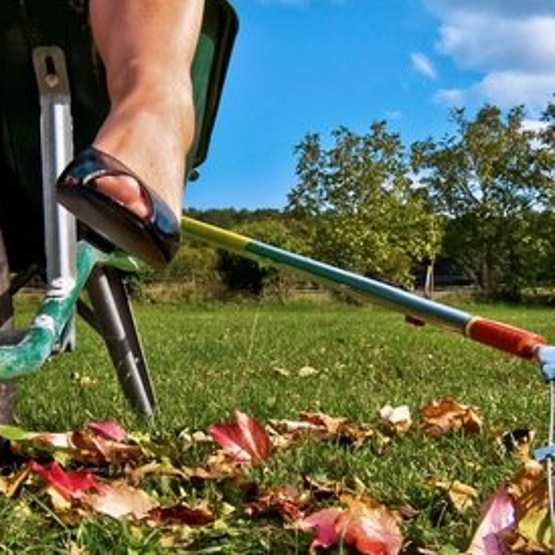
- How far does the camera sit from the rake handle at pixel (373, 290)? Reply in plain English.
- Depth: 1542 mm.
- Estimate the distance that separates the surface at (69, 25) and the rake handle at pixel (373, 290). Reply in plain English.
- Around 562 mm, point to point.
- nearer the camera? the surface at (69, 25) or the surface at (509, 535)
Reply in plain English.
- the surface at (509, 535)
